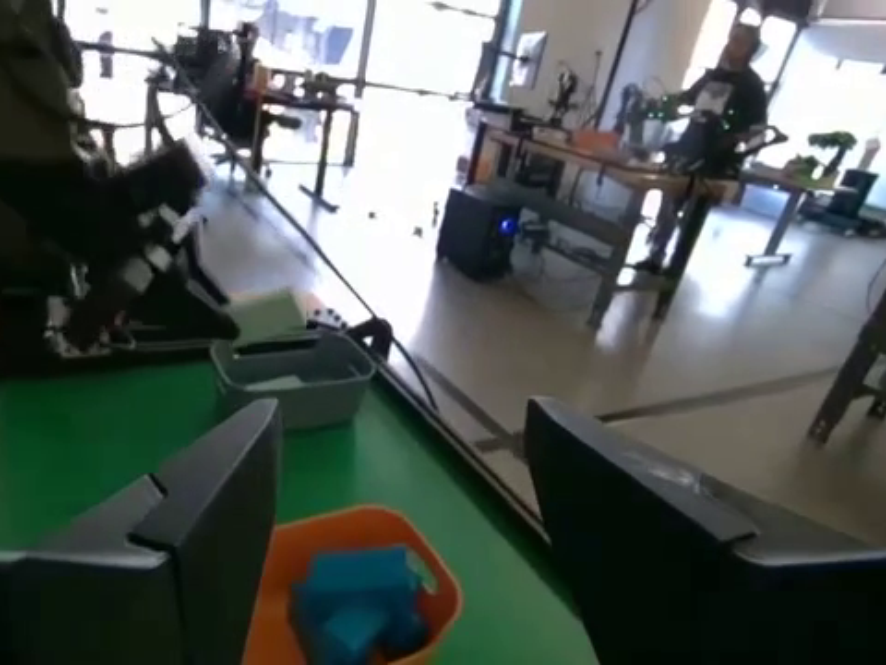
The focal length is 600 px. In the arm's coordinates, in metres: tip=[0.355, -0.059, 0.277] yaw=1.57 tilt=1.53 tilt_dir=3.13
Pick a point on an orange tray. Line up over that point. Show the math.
Orange tray: pixel (362, 527)
Spot straight below the gripper: below the image
Gap right in the image ≈ 0.025 m
Gap up in the image ≈ 0.234 m
Image right, in the arm's axes = (cos(yaw), sin(yaw)) = (cos(1.57), sin(1.57)) = (0.001, 1.000)
Image up, in the arm's axes = (-sin(yaw), cos(yaw)) = (-1.000, 0.001)
Move = gap right * image right + gap up * image up = 0.025 * (0.001, 1.000) + 0.234 * (-1.000, 0.001) = (-0.234, 0.025) m
Goal = tip + move = (0.355, -0.059) + (-0.234, 0.025) = (0.121, -0.034) m
Distance to move = sqrt((-0.234)^2 + 0.025^2) = 0.235 m
Lined up before the move (within 0.02 m)? 0.235 >= 0.02, so no
